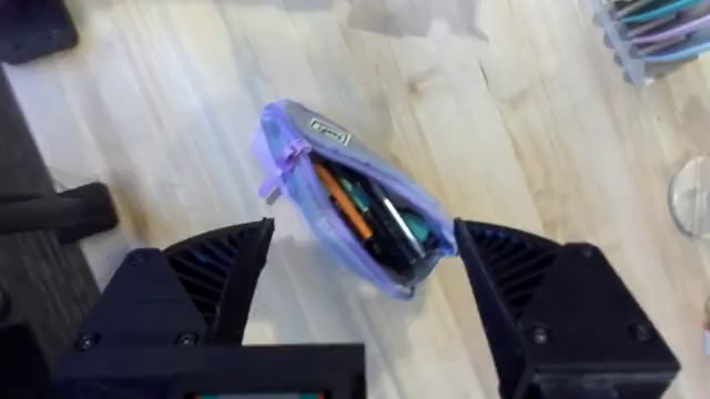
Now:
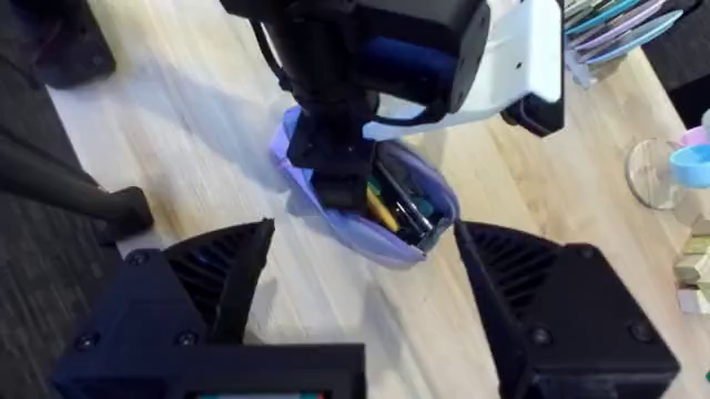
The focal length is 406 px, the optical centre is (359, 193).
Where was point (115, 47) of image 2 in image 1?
[79, 17]
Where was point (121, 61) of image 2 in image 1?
[84, 34]
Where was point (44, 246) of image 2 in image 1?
hidden
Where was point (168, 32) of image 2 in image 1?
[139, 0]
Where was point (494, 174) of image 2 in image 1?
[509, 187]
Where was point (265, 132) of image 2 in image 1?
[246, 126]
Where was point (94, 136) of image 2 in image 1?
[55, 123]
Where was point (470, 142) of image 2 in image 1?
[486, 148]
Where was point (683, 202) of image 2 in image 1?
out of view
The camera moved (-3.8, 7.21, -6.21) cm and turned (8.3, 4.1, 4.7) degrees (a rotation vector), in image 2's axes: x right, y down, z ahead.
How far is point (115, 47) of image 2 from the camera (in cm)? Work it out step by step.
Same point in image 1: (79, 17)
Lens distortion: small
With the camera's turn undone = (79, 17) rotated by (-8.3, -4.1, -4.7) degrees = (37, 100)
Shift in x = 37 - 115 = -78 px
Pixels from centre = 37 - 359 = -322 px
Depth = (focal length * move right - pixels from centre * move ahead) / shift = (406 * (-3.8) - (-322) * (-6.21)) / (-78) = (-1542.8 - 1999.62) / (-78) = -3542.42 / (-78) = 45.4 cm
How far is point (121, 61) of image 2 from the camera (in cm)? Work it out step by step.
Same point in image 1: (84, 34)
Lens distortion: small
With the camera's turn undone = (84, 34) rotated by (-8.3, -4.1, -4.7) degrees = (42, 116)
Shift in x = 42 - 121 = -79 px
Pixels from centre = 42 - 359 = -317 px
Depth = (focal length * move right - pixels from centre * move ahead) / shift = (406 * (-3.8) - (-317) * (-6.21)) / (-79) = (-1542.8 - 1968.57) / (-79) = -3511.37 / (-79) = 44.4 cm
